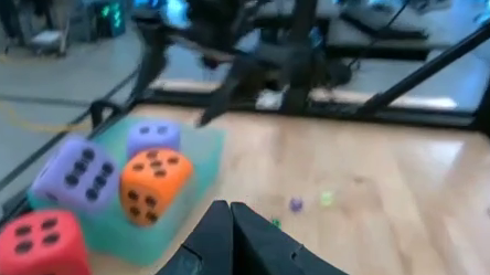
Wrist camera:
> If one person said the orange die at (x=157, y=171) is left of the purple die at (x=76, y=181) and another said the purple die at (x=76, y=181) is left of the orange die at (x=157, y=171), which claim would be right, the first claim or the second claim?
the second claim
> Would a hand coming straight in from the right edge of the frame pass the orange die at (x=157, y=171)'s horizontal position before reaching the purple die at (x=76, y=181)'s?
yes
